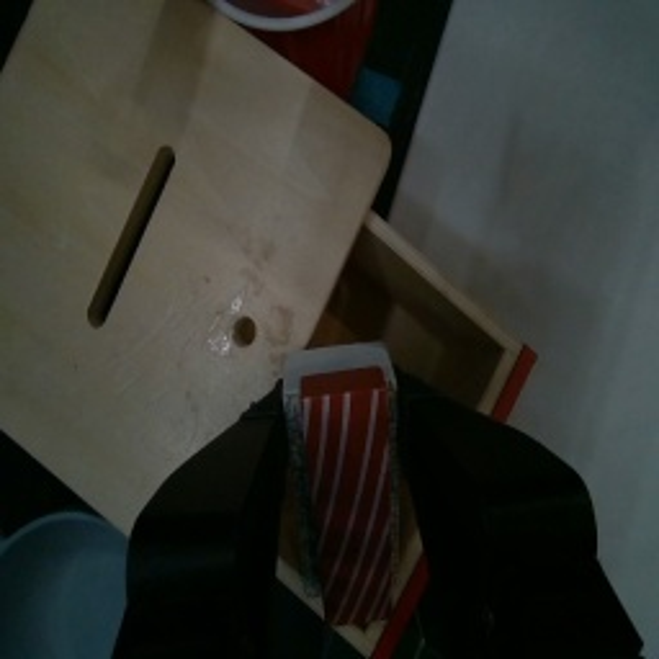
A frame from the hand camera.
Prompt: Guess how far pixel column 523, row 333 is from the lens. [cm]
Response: That's 25.2 centimeters.

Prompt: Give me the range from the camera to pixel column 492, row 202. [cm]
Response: Approximately 25.0 centimeters.

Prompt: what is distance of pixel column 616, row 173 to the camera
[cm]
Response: Estimated at 24.7 centimeters.

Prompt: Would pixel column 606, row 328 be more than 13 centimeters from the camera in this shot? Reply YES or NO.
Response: YES

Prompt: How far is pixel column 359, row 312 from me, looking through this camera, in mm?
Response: Around 261 millimeters.

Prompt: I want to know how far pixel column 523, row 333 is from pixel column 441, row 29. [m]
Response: Close to 0.155 meters.

